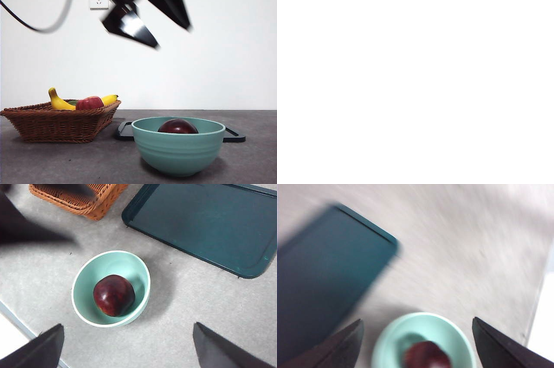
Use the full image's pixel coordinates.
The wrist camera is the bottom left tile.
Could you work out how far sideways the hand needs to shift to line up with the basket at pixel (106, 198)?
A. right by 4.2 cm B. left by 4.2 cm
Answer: B
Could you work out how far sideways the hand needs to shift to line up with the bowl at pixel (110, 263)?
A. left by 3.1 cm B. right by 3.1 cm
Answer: A
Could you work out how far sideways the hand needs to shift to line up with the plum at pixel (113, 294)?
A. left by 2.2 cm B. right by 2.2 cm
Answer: A
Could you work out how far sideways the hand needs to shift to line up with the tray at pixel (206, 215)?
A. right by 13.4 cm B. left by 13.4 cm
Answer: A
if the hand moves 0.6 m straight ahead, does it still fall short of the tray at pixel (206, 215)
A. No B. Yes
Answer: A
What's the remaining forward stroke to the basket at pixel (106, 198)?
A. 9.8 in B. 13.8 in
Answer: B
